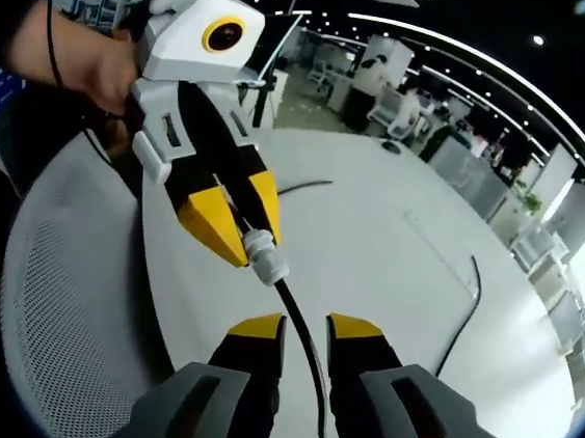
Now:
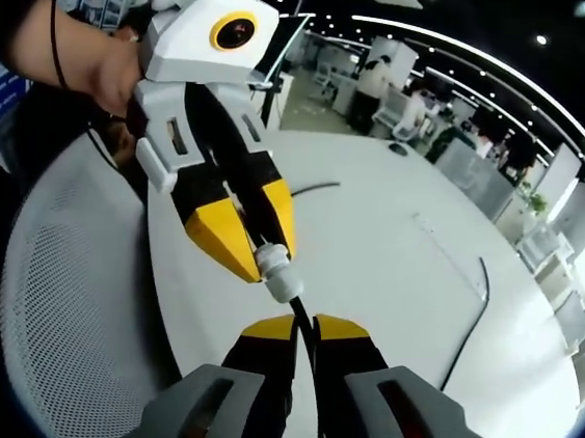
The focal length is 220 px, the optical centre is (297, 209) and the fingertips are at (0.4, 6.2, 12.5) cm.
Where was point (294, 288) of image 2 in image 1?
[279, 270]
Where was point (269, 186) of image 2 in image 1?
[256, 176]
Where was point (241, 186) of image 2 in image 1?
[229, 176]
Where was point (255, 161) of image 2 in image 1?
[242, 154]
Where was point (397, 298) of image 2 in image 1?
[387, 294]
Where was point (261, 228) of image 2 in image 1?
[247, 216]
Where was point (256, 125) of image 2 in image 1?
[243, 121]
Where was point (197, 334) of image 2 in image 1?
[191, 330]
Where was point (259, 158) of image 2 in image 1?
[246, 151]
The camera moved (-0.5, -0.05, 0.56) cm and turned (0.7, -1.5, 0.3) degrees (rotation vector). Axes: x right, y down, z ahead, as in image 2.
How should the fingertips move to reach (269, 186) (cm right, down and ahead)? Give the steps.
In image 1: (256, 176)
Lens distortion: small
With the camera's turn undone = (256, 176) rotated by (-0.7, 1.5, -0.3) degrees = (262, 179)
Shift in x = 262 - 269 = -7 px, too small to triangulate
Depth ~ 13.2 cm
Right of the camera = (x - centre x) * depth / focal length = (269 - 297) * 13.2 / 220 = -1.7 cm
Down from the camera = (y - centre y) * depth / focal length = (186 - 209) * 13.2 / 220 = -1.4 cm
Offset = (right, down, depth) - fingertips = (-1.7, -1.4, 13.2) - (0.4, 6.2, 12.5) = (-2.1, -7.6, 0.7) cm
Would the fingertips close on that exact spot? no
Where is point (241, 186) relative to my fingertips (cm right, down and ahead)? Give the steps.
In image 1: (229, 176)
Lens distortion: small
With the camera's turn undone = (229, 176) rotated by (-0.7, 1.5, -0.3) degrees = (235, 179)
Shift in y = 179 - 186 = -7 px, too small to triangulate
Depth ~ 13.3 cm
Right of the camera = (x - centre x) * depth / focal length = (241 - 297) * 13.3 / 220 = -3.4 cm
Down from the camera = (y - centre y) * depth / focal length = (186 - 209) * 13.3 / 220 = -1.4 cm
Offset = (right, down, depth) - fingertips = (-3.4, -1.4, 13.3) - (0.4, 6.2, 12.5) = (-3.8, -7.6, 0.8) cm
Would the fingertips close on that exact spot? no
